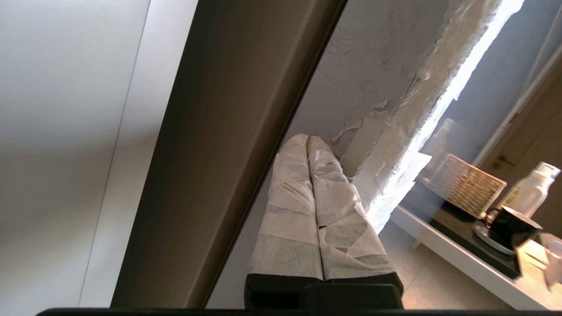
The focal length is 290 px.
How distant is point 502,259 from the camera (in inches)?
26.17

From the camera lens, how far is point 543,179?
863 millimetres

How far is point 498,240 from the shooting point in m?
0.73

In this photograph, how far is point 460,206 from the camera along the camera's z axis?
0.84 metres

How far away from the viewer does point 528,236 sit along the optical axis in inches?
29.25

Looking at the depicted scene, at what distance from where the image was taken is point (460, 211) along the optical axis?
2.742 feet

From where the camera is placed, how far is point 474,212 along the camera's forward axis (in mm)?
836

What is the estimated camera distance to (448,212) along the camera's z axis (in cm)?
80.0

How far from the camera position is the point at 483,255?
65.1 cm
